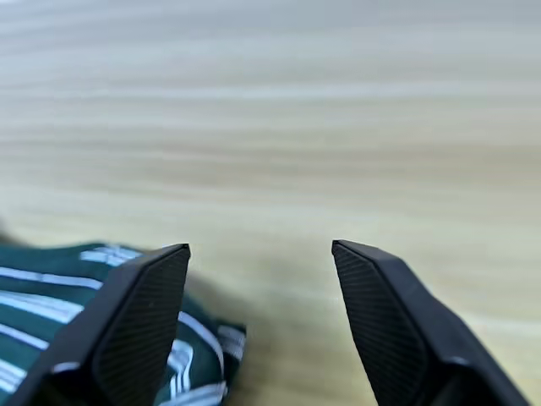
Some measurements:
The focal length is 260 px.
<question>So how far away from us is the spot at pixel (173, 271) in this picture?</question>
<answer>8.6 centimeters.</answer>
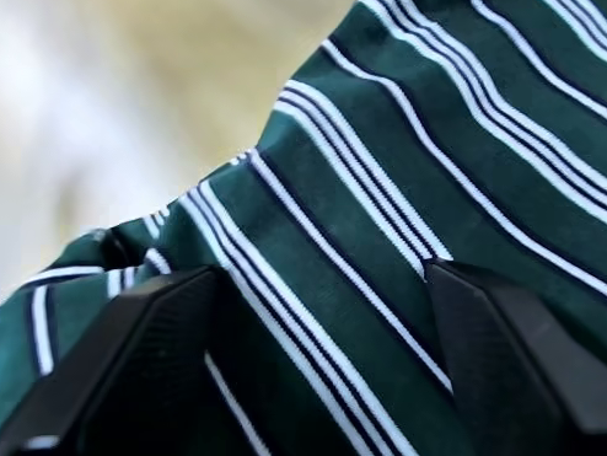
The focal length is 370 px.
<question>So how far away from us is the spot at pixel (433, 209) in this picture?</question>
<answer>10.2 centimeters.</answer>
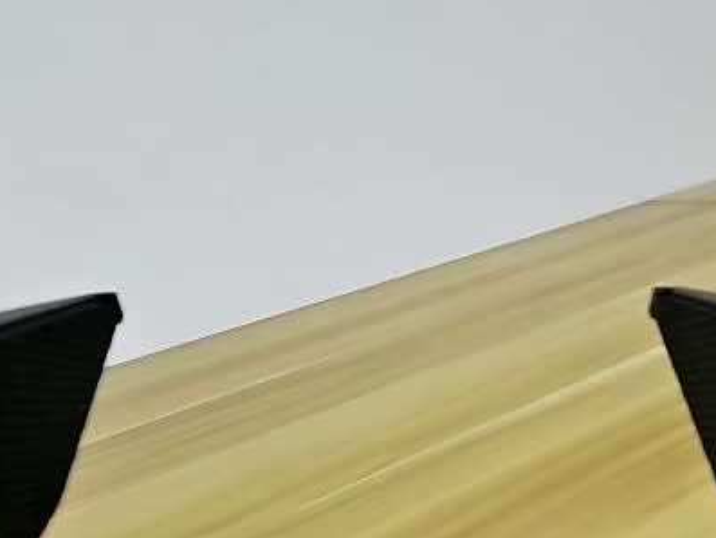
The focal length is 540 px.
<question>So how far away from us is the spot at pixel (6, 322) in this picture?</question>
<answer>6.2 centimeters.</answer>
